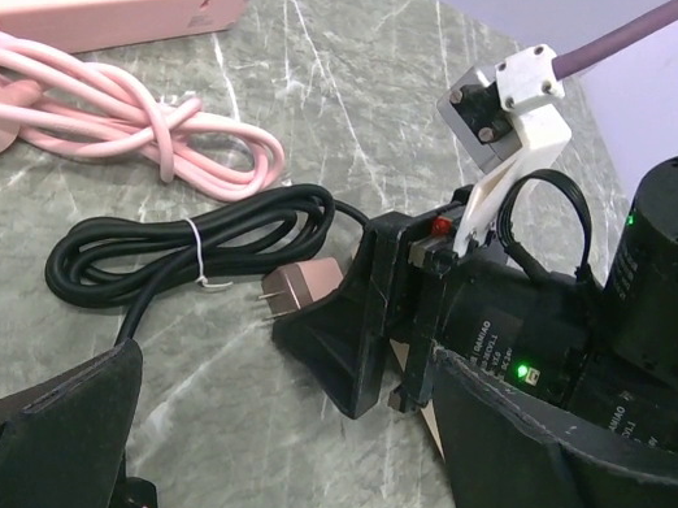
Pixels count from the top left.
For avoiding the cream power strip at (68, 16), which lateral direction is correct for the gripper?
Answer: right
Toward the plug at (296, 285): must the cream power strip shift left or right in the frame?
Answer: right
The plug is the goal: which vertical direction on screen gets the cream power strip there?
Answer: down
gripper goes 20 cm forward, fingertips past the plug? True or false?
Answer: true
